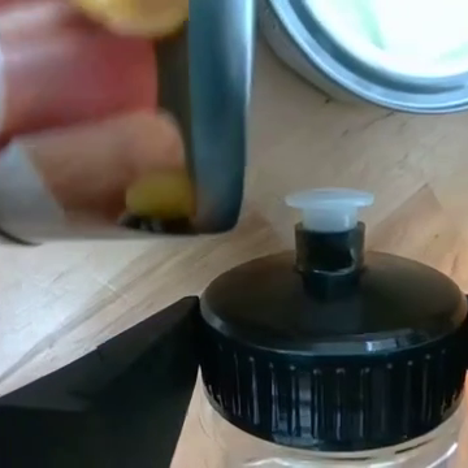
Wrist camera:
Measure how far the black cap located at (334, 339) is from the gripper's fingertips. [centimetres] 3.1 cm
